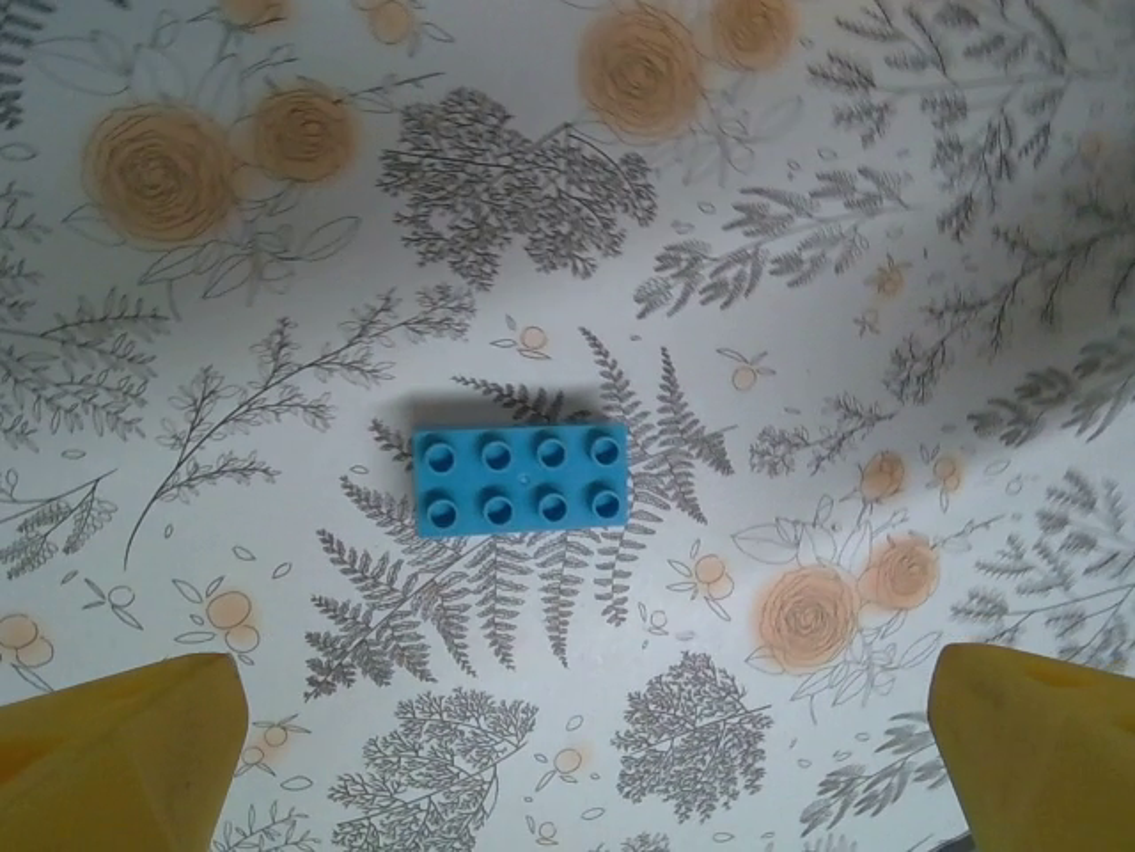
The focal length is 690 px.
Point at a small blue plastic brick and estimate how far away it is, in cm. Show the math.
Location: (515, 478)
Endpoints: (415, 484), (626, 475)
Size in the image = √((626 − 415)² + (484 − 475)²) = 211 px
Actual size ≈ 6.3 cm
Distance = focal length × actual size / size in the image = 690 × 6.3 / 211 = 20.6 cm
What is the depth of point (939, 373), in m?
0.251
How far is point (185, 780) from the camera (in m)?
0.082
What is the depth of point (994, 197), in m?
0.249
